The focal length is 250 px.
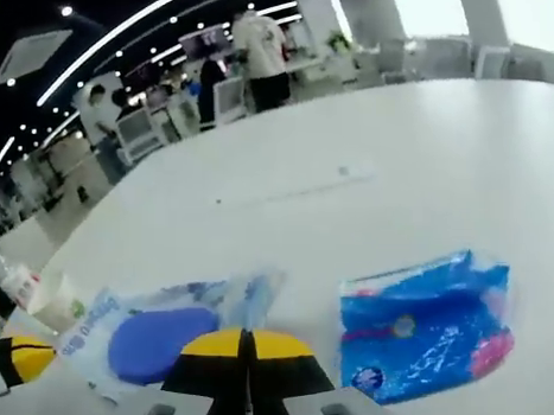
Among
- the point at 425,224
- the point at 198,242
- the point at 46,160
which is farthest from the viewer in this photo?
the point at 46,160

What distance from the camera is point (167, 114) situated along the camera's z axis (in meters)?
3.143

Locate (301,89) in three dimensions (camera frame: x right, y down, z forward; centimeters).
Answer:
(30.5, -131.1, 257.9)

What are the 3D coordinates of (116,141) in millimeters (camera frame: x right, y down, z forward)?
(-2082, -912, 2758)

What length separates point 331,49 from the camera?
276.7 centimetres

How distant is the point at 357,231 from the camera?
251 mm

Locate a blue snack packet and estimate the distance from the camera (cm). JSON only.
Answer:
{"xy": [424, 327], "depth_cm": 13.3}

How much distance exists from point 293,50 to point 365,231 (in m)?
5.649

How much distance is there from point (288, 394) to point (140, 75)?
3560 mm

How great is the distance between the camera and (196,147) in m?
0.757

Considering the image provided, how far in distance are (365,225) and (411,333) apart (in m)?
0.135

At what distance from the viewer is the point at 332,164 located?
15.14 inches

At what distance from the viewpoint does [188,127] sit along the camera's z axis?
3.778m

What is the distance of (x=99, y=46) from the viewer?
2776 millimetres

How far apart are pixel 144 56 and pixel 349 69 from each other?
4125mm

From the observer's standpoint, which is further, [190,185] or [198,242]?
[190,185]

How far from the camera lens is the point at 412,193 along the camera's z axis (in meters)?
0.272

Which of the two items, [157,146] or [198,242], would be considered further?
[157,146]
